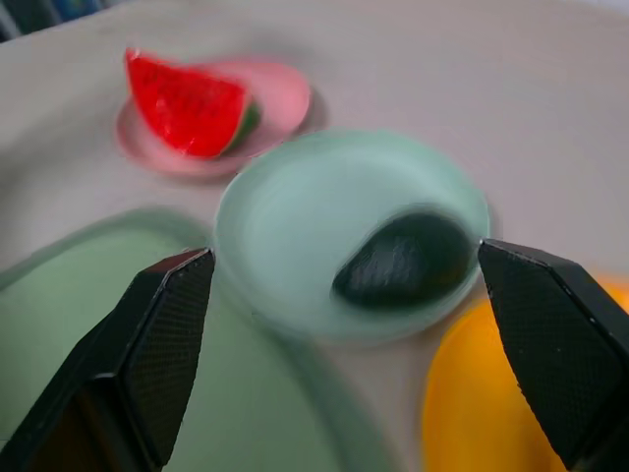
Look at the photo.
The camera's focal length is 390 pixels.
camera to the point at <457, 192> longer than camera to the point at <151, 438>? (yes/no)
Yes
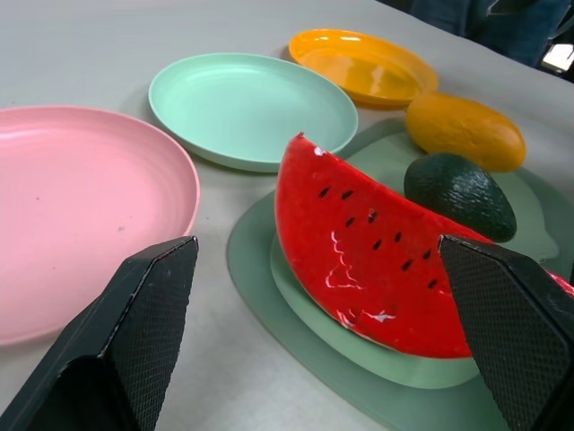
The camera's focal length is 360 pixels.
camera to the point at <177, 135> longer than camera to the point at <236, 114>? (yes/no)
No
